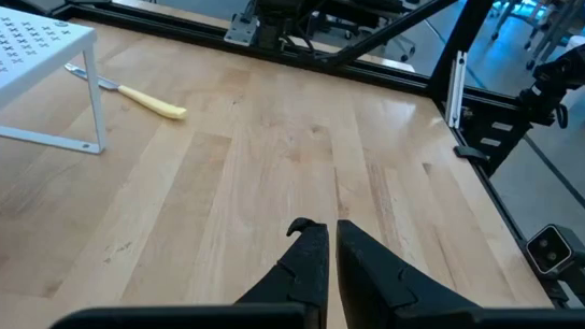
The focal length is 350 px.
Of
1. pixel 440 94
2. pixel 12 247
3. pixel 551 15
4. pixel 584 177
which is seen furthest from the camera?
pixel 551 15

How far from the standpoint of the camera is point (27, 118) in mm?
406

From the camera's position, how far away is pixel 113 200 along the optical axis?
0.341 meters

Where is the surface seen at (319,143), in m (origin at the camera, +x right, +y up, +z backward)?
(0.039, 0.030, -0.500)

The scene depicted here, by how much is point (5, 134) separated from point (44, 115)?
5.1 centimetres

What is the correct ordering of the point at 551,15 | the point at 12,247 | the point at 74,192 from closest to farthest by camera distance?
the point at 12,247 → the point at 74,192 → the point at 551,15

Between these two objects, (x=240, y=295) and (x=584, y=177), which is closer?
(x=240, y=295)

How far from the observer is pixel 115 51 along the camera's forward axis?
585 millimetres

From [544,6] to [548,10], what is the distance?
60 mm

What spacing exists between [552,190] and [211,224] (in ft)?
8.222

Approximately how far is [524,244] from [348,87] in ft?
1.304

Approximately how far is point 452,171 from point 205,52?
478 millimetres

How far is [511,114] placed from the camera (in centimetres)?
72.9

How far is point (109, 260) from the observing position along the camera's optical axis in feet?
0.955

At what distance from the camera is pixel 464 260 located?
38.0 cm

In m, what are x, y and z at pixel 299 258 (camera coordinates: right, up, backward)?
(0.002, -0.021, -0.078)

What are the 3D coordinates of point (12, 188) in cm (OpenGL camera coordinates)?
(-26.3, -2.3, -32.7)

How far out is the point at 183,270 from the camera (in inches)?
11.75

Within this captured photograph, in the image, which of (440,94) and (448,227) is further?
(440,94)

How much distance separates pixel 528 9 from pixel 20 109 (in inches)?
199.76

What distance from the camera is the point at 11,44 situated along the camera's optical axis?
0.262m

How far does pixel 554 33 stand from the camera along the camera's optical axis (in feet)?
11.856

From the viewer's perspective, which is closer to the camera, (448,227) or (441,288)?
(441,288)
